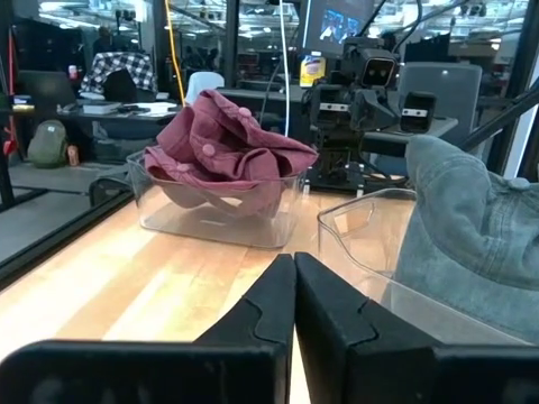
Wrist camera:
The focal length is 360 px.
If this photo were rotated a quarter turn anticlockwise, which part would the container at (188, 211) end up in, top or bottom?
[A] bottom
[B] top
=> [A]
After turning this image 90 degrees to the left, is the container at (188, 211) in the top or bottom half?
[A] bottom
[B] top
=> [A]
